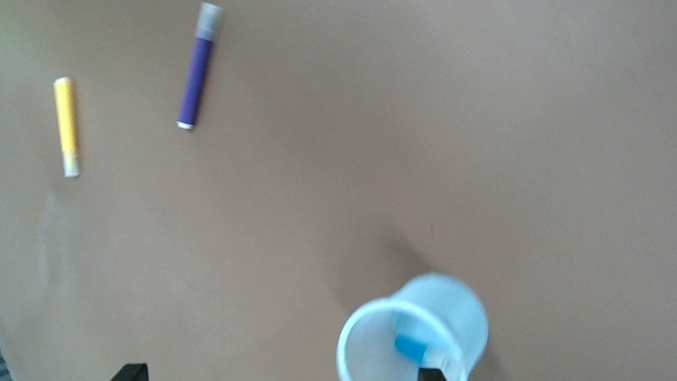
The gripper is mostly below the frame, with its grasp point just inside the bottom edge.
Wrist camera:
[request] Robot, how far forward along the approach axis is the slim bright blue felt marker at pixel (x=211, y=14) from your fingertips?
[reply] ~0.336 m
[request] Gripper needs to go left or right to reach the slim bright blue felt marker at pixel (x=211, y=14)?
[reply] Left
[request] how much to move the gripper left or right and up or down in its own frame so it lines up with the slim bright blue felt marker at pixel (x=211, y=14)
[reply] Left: 0.096 m / up: 0.227 m
